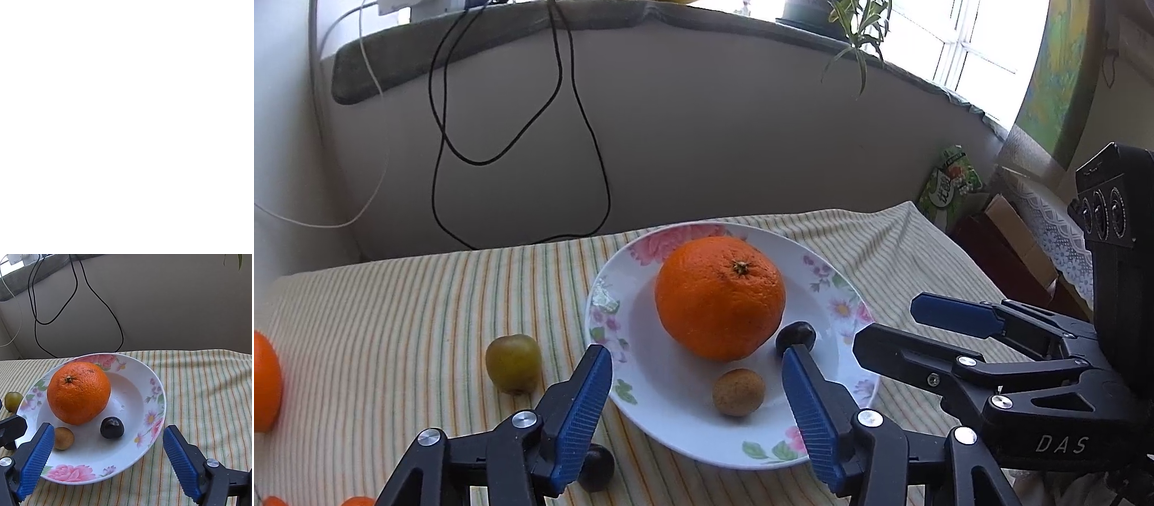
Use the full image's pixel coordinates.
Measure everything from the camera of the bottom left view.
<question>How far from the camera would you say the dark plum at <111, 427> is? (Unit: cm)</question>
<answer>Approx. 17.1 cm</answer>
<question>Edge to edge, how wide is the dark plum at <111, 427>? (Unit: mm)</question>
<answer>Approx. 24 mm</answer>
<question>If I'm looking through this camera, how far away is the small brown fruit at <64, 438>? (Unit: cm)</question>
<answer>Approx. 17.4 cm</answer>
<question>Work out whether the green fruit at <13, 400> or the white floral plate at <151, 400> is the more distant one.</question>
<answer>The green fruit</answer>
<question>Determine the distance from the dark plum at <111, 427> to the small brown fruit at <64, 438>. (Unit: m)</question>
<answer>Approx. 0.051 m</answer>
